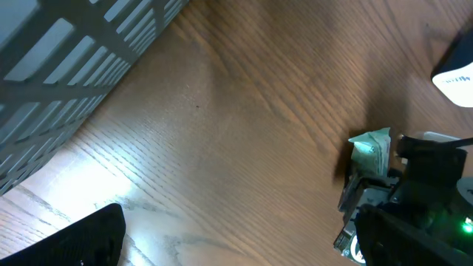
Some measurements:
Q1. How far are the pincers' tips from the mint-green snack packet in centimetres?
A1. 28.8

